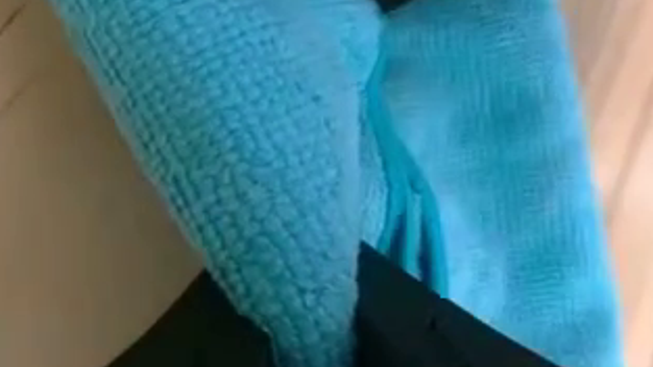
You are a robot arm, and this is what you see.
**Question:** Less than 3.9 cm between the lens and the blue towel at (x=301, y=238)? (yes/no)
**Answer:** No

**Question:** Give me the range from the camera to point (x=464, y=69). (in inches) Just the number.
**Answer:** 6.4

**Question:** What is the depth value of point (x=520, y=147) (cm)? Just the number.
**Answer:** 16.9

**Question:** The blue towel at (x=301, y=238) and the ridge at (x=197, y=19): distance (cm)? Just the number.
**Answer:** 3.2

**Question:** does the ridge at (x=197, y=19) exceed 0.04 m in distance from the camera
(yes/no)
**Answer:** Yes

